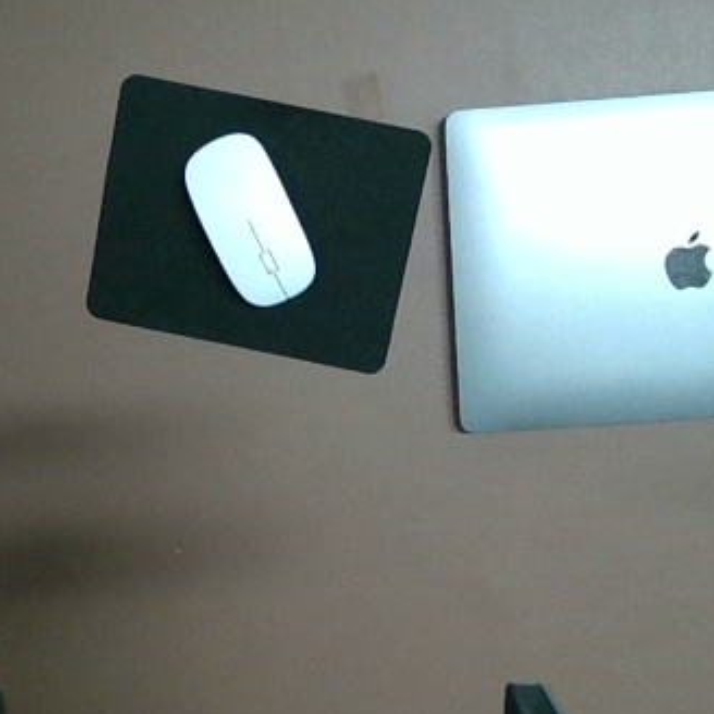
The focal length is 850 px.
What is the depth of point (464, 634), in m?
0.597
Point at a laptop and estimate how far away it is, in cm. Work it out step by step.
Pixel: (695, 253)
Opposite edges: (682, 95), (704, 416)
Span in the image = √((704 - 682)² + (416 - 95)²) = 322 px
Actual span ≈ 20.8 cm
Distance from the camera = focal length · actual span / span in the image = 850 · 20.8 / 322 = 54.9 cm
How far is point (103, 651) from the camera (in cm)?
60.8
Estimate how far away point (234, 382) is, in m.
0.574
